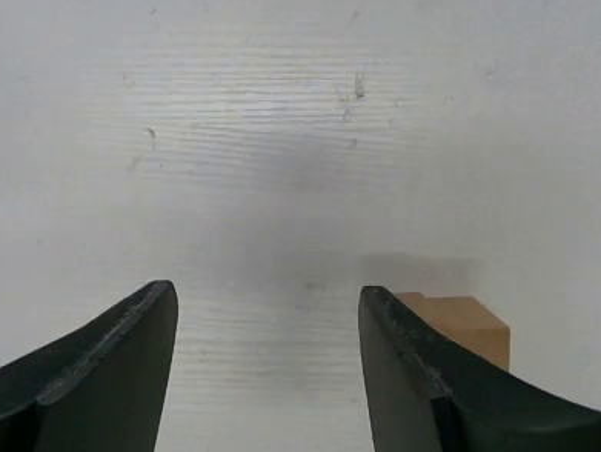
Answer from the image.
Query: Does the gap between the lens and the point at 123,89 exceed 40 cm?
Result: no
Query: For this image, determine the depth of the point at 129,96.
Result: 27.1 cm
Query: Tell me how far into the scene the point at 500,132 sits, measured from the camera.
Result: 27.5 cm
Query: Could you estimate how far the point at 180,440 is from the camera?
Result: 29.1 cm
